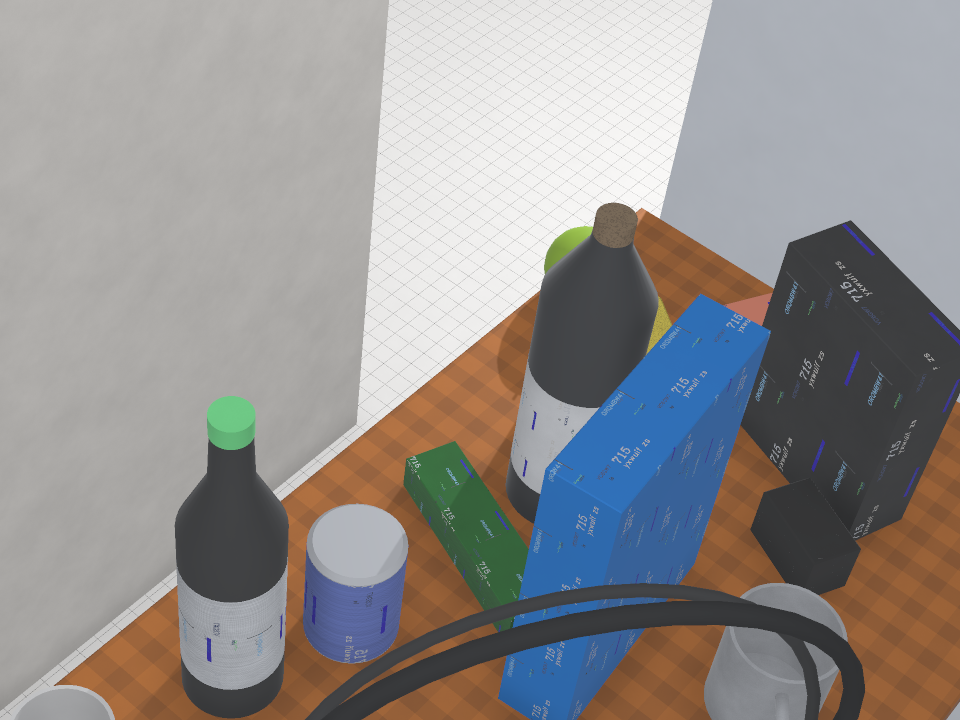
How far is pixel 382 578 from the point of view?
123.9cm

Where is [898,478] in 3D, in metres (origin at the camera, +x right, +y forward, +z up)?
(0.339, 1.398, -0.096)

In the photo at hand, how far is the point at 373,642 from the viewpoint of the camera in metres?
1.30

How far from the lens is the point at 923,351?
1.30m

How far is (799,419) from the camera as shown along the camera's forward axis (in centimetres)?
143.4

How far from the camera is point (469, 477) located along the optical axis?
1.40m

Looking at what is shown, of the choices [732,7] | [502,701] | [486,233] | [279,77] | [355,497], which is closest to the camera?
[502,701]

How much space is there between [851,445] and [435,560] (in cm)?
34.6

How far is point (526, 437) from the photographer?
1.36 metres

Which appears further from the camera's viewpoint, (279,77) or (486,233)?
(486,233)

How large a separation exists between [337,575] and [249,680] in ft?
0.33

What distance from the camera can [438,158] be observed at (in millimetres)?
2675

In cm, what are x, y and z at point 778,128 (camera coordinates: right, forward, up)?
(28.0, 161.7, 21.7)

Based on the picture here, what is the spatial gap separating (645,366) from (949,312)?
54.2cm

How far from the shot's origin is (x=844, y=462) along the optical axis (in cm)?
139.7

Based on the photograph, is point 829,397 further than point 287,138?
No

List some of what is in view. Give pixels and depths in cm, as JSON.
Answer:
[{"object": "box", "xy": [852, 377], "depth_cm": 135.1}]

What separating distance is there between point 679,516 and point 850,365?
0.672 feet
